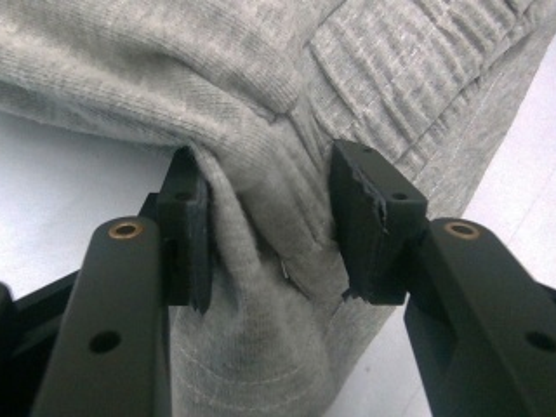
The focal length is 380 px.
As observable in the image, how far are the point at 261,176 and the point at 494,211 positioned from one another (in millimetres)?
92

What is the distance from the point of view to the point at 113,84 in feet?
0.237

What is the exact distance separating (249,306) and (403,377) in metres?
0.061

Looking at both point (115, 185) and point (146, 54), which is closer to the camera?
point (146, 54)

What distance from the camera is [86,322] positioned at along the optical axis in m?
0.047

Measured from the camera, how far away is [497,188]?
0.442 feet

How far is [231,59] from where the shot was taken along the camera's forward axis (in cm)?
8.0

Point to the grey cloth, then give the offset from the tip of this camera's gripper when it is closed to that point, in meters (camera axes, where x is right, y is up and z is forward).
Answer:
[263,112], offset (0.000, 0.017, -0.023)

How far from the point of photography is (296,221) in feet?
0.286

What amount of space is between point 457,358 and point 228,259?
0.148ft

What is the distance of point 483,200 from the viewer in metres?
0.132

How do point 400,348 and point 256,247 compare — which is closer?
point 256,247

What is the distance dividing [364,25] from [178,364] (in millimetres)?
94

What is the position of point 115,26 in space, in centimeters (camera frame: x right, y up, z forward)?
(-3.2, 3.6, 7.2)

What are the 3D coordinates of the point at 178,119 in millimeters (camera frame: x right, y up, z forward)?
(-20, 18, 75)

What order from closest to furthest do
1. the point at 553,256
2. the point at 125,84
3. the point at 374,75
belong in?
the point at 125,84 → the point at 374,75 → the point at 553,256

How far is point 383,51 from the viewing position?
0.315ft

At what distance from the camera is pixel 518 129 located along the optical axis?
0.467ft
